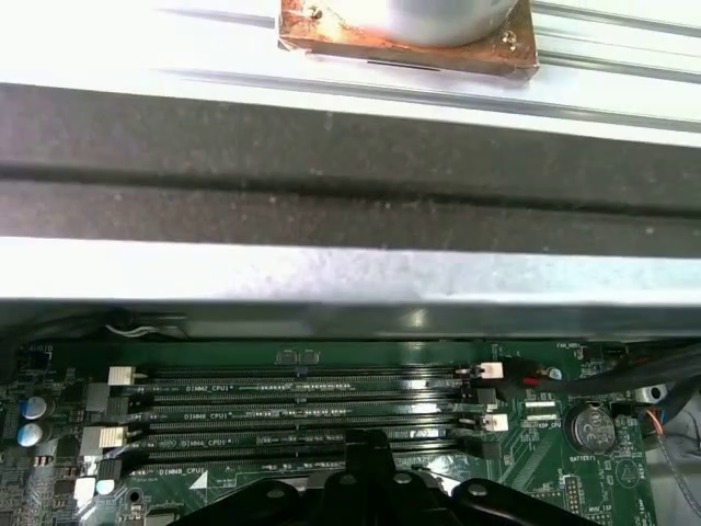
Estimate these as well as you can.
proximity winner the surface at (574, 445) vs the surface at (135, 145):
The surface at (135, 145)
depth at the surface at (84, 185):
0.037 m
the surface at (598, 380) z distance from camera:
0.148 m
camera proximity the surface at (587, 499) vs the surface at (27, 419):
The surface at (27, 419)
camera-to-surface at (397, 408) distance:
0.183 m
d(the surface at (135, 145), the surface at (574, 445)):
0.217 m
